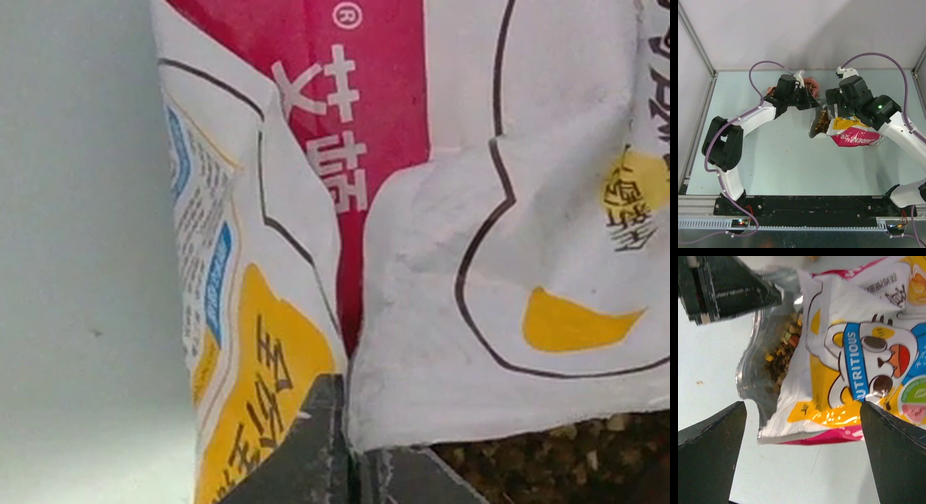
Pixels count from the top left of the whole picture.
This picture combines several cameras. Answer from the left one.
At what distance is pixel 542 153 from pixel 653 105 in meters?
0.038

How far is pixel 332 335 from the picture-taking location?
15.0 centimetres

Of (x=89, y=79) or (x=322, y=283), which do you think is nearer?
(x=322, y=283)

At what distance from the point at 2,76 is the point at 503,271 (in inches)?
6.91

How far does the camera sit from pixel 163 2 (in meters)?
0.226

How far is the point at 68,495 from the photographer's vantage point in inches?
10.64

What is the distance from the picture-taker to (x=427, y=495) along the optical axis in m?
0.089

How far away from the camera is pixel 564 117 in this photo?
0.193 meters

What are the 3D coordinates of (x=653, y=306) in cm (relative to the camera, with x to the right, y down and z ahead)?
(6.2, 1.1, 16.0)

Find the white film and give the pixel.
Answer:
(352, 424)

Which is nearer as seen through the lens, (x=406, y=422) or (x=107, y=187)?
(x=406, y=422)

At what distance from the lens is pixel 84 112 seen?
10.94 inches

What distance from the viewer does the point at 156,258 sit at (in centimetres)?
29.3

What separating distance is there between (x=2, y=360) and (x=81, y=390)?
0.027 meters

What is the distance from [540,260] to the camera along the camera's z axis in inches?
6.62

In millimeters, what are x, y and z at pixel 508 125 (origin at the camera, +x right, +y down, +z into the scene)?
(41, -30, 197)

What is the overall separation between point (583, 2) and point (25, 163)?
17.1 cm

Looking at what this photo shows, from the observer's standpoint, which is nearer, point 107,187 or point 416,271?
point 416,271
